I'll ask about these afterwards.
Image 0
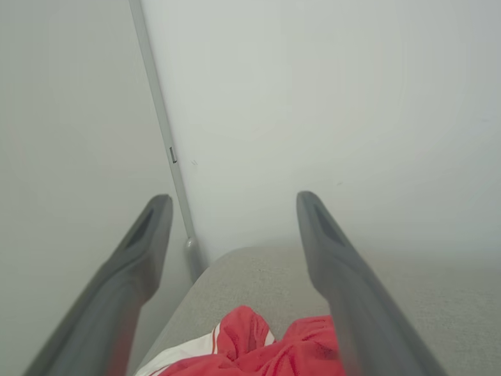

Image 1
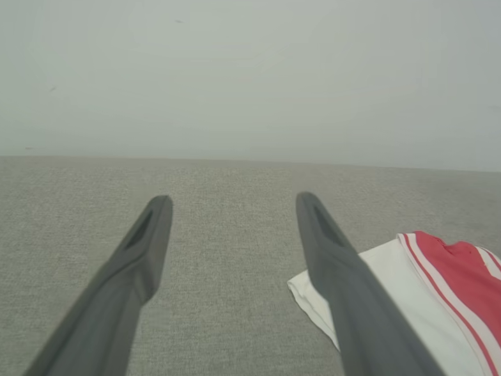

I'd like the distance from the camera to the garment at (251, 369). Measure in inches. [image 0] around 10.0 inches
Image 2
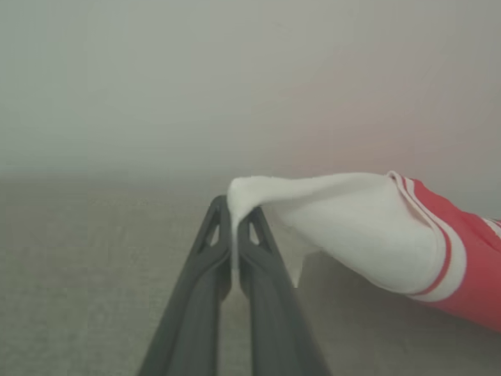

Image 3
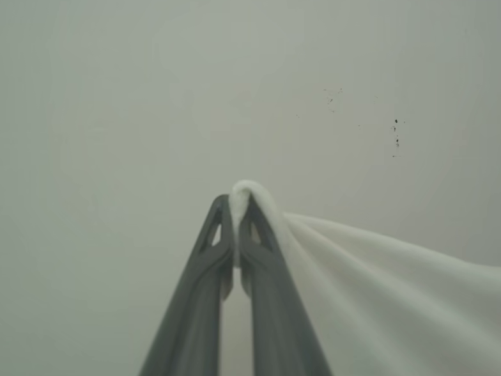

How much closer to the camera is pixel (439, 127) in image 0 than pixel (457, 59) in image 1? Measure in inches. 3.4 inches
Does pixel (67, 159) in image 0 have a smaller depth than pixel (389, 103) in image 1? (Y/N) Y
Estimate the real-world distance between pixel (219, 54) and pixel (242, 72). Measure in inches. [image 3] around 1.5 inches
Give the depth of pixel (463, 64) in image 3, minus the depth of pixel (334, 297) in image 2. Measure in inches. 8.0 inches
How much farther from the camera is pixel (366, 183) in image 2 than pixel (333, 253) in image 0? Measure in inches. 3.1 inches
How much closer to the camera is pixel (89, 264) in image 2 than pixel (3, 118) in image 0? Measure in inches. 5.7 inches
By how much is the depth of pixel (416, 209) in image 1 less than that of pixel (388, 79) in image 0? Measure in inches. 4.6 inches
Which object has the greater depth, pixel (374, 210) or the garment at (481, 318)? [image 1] pixel (374, 210)
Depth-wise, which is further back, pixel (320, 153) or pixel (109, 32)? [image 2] pixel (320, 153)
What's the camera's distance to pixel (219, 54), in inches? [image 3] around 15.5 inches
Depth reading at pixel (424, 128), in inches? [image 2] around 16.7 inches
